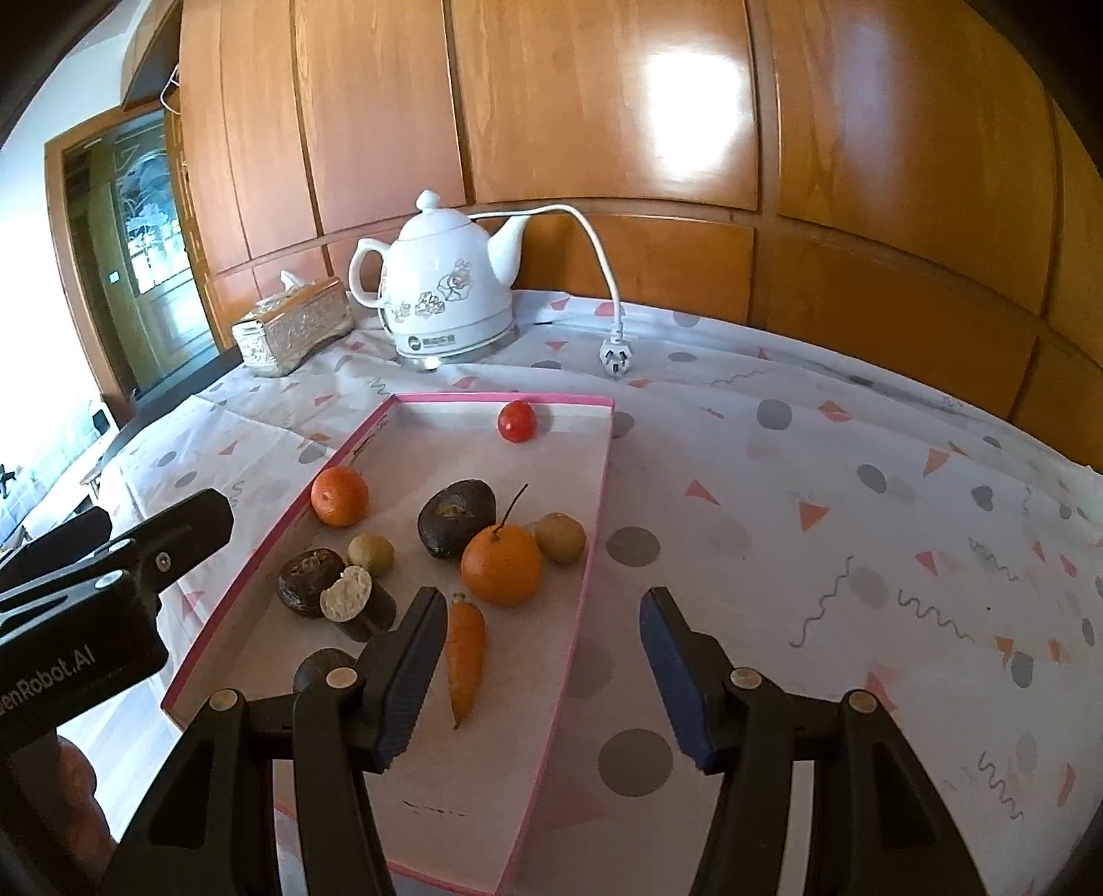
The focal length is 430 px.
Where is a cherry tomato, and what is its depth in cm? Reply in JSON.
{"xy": [518, 418], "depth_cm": 30.0}
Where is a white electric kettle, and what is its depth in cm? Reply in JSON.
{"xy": [446, 300], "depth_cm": 39.9}
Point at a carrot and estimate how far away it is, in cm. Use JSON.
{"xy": [465, 645], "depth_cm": 17.4}
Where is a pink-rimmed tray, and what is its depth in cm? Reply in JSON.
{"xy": [453, 801], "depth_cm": 13.2}
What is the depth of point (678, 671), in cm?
8.2
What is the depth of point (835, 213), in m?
0.29
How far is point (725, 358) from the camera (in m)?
0.40
